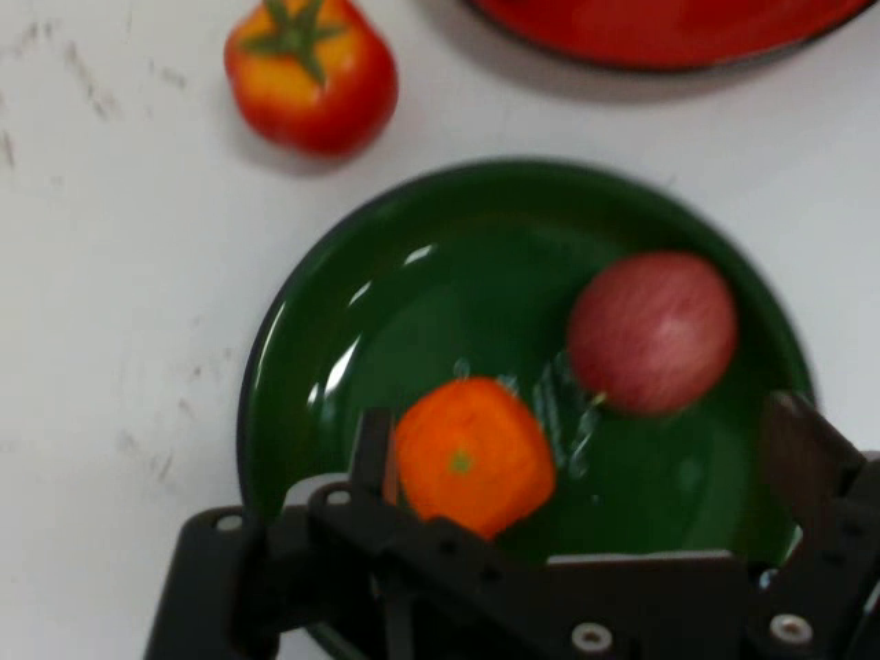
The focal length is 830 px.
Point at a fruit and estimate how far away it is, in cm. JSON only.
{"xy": [652, 326], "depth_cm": 28.3}
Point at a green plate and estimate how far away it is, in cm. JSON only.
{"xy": [457, 274], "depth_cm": 35.3}
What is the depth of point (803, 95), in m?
0.362
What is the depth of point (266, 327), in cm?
33.7
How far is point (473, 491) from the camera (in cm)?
29.1
